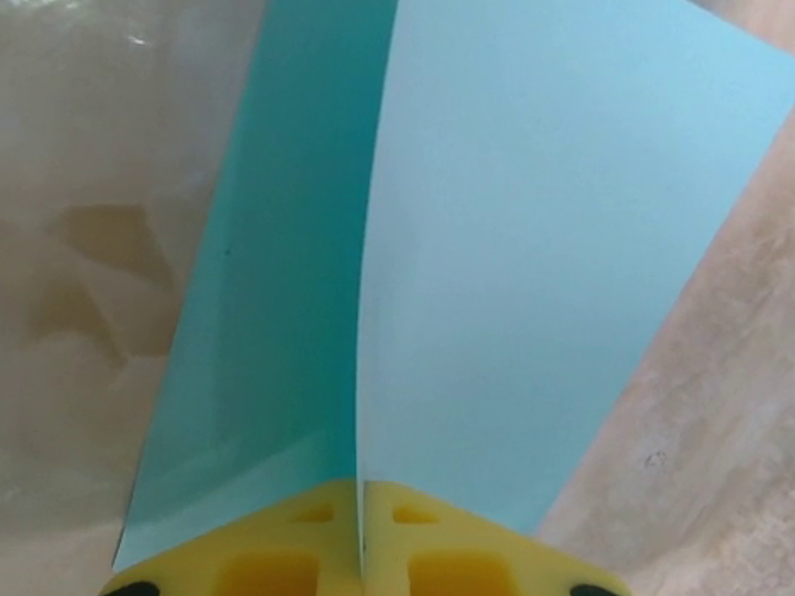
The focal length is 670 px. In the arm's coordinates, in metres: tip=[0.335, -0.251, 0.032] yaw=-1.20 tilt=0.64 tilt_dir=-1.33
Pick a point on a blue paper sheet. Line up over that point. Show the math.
Blue paper sheet: pixel (578, 122)
Spot straight below the gripper: (306, 447)
Offset right in the image: about 0.052 m
Offset up in the image: about 0.043 m
Image right, in the arm's axes = (cos(yaw), sin(yaw)) = (cos(-1.20), sin(-1.20)) = (0.362, -0.932)
Image up, in the arm's axes = (-sin(yaw), cos(yaw)) = (0.932, 0.362)
Move = offset right * image right + offset up * image up = 0.052 * (0.362, -0.932) + 0.043 * (0.932, 0.362) = (0.059, -0.033) m
Goal = tip + move = (0.335, -0.251) + (0.059, -0.033) = (0.394, -0.284) m
Distance to move = sqrt(0.059^2 + (-0.033)^2) = 0.068 m
Lined up before the move (within 0.02 m)? 0.068 >= 0.02, so no
